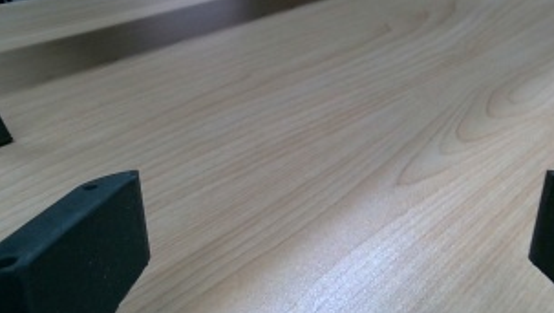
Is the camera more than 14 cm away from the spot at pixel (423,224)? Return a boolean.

True

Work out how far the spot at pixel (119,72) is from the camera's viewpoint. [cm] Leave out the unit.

38.5

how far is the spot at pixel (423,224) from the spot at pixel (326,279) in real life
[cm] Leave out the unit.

6.2

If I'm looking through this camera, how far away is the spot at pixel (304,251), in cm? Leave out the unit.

19.5

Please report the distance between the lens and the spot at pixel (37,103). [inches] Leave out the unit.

13.5

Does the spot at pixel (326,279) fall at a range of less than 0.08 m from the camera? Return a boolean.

False

